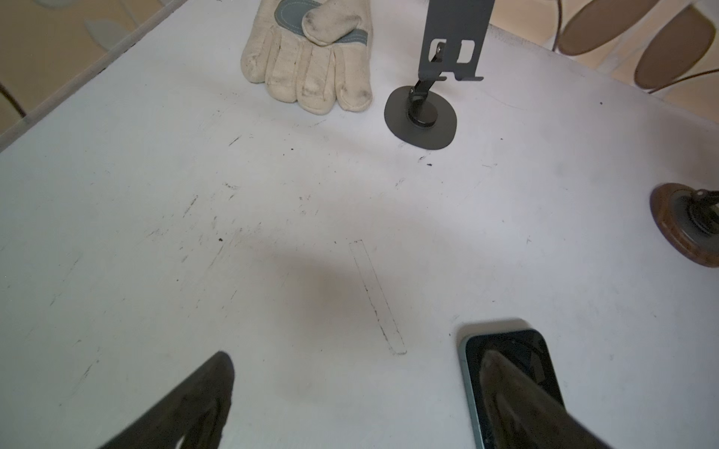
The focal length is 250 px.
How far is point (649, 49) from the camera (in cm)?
35.6
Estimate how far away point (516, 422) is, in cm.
7.8
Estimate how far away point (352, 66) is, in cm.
27.0
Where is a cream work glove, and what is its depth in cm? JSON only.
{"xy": [308, 45], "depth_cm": 27.2}
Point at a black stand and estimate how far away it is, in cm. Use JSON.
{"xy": [420, 117], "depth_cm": 27.1}
